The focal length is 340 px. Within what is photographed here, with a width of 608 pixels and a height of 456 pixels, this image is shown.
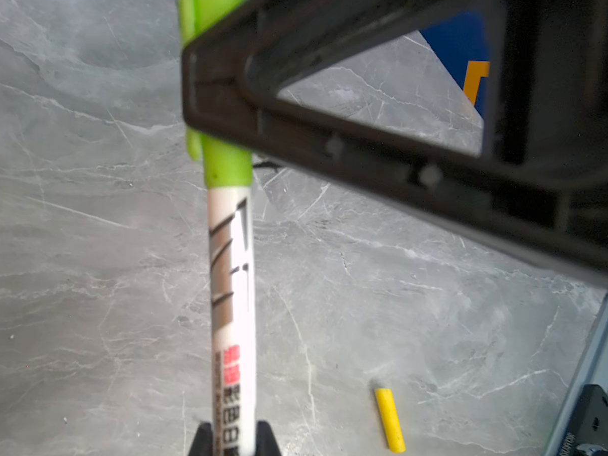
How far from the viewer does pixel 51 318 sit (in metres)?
0.170

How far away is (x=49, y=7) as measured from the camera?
23.7 cm

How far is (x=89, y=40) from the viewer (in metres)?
0.246

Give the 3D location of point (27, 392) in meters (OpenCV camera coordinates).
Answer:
(-0.148, 0.083, 0.153)

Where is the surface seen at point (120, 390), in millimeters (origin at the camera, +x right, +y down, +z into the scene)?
(-108, 89, 177)

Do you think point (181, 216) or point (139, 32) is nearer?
point (181, 216)

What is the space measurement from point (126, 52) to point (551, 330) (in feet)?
1.661

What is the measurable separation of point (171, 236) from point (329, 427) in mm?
170

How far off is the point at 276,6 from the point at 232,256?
45 mm

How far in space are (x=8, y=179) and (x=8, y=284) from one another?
0.063 metres

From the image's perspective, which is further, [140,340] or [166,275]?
[166,275]

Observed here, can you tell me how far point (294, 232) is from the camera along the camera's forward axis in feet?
0.942

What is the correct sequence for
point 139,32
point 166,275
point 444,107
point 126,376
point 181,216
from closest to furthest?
point 126,376 < point 166,275 < point 181,216 < point 139,32 < point 444,107

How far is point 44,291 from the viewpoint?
0.566 feet

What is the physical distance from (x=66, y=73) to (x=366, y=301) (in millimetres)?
290

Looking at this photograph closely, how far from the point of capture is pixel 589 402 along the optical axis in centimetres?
40.0

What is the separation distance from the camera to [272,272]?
262 mm

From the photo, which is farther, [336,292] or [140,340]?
[336,292]

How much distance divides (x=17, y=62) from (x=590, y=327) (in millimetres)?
636

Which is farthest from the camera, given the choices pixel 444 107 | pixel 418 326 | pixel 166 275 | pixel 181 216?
pixel 444 107

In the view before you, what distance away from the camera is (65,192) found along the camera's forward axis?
0.649ft

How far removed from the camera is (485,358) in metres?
0.356

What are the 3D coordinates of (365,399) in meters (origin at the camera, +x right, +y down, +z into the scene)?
(0.045, 0.124, 0.268)
